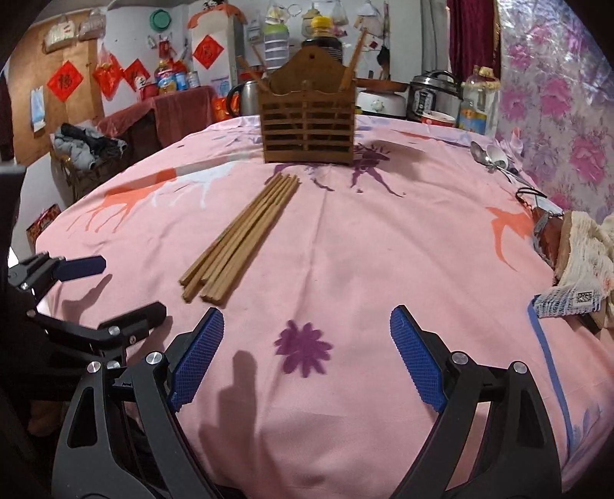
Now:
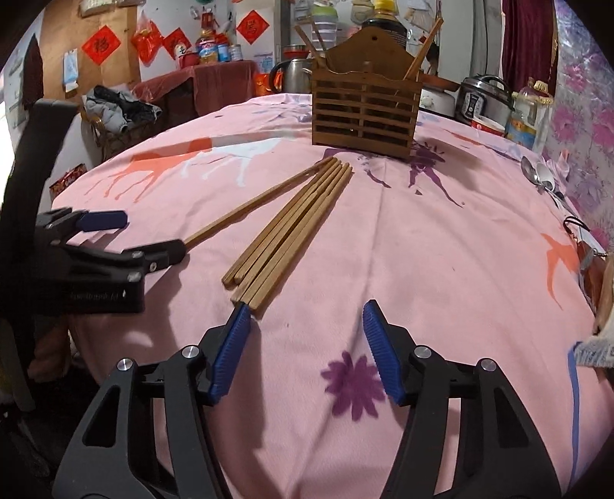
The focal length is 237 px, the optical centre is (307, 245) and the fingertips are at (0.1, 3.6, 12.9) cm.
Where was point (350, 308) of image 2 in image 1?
[296, 289]
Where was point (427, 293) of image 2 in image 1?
[365, 271]
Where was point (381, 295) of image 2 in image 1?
[322, 277]
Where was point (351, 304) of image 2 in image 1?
[296, 286]
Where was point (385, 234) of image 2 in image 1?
[326, 230]
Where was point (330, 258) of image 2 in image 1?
[279, 256]
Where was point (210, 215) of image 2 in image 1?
[180, 235]
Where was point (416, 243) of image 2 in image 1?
[356, 233]
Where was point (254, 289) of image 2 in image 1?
[216, 286]
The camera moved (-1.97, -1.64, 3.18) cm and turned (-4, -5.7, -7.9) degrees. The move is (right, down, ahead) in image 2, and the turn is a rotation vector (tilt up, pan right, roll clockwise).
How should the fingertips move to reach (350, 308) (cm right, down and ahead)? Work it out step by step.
Match in image 1: (296, 289)
Lens distortion: too large to triangulate
Depth: about 12.9 cm
Right of the camera: about 2.5 cm
Down from the camera: about 3.6 cm
Offset = (right, down, depth) - fingertips = (2.5, 3.6, 12.9) - (0.1, 3.6, 12.9) = (2.4, 0.0, 0.0) cm
If I closed now, would that point be between the fingertips? maybe
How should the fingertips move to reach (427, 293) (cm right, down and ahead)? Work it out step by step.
Match in image 1: (365, 271)
Lens distortion: too large to triangulate
Depth: about 13.5 cm
Right of the camera: about 7.6 cm
Down from the camera: about 3.0 cm
Offset = (right, down, depth) - fingertips = (7.6, 3.0, 13.5) - (0.1, 3.6, 12.9) = (7.5, -0.6, 0.6) cm
If I closed now, would that point be between the fingertips? no
